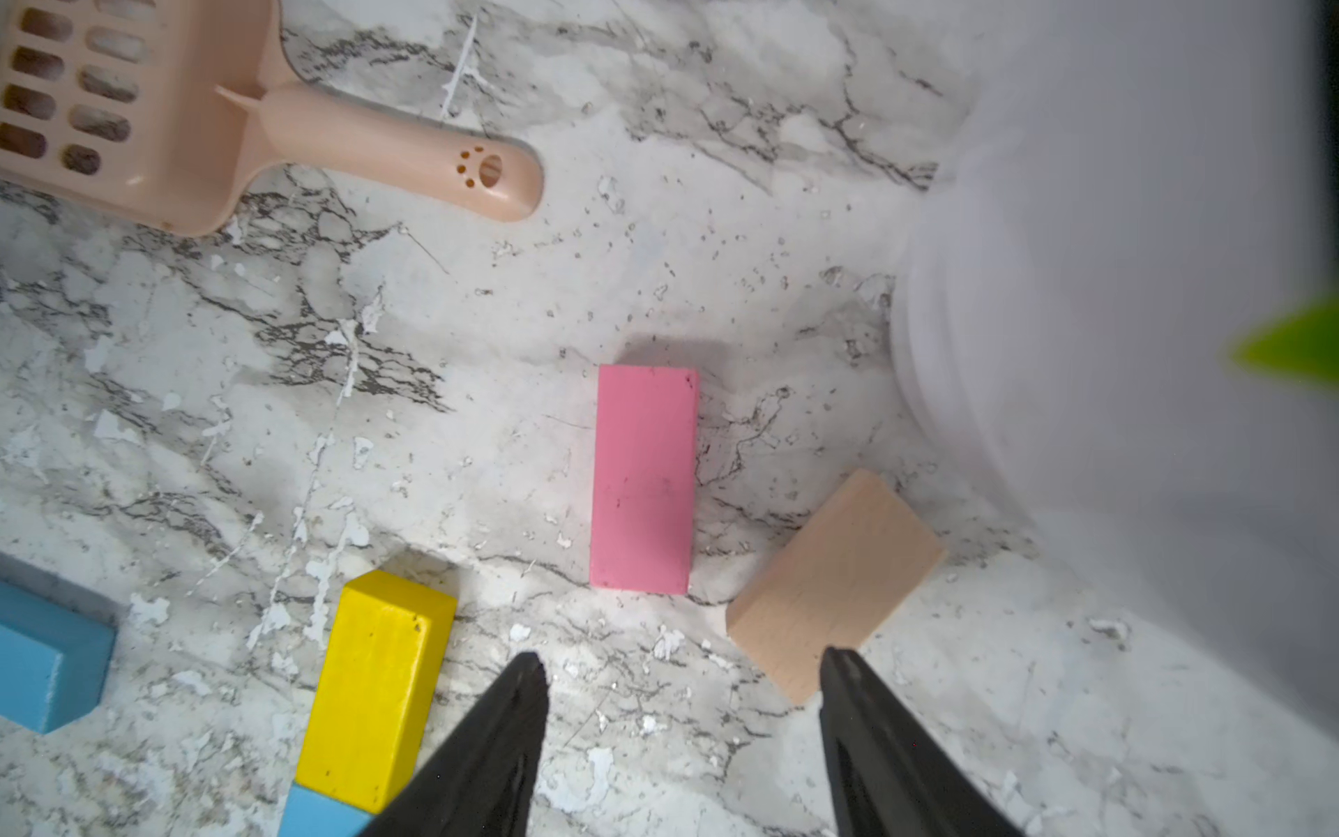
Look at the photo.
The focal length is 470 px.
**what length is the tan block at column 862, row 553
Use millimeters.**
59

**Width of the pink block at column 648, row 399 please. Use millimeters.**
29

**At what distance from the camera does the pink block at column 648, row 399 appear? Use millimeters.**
133

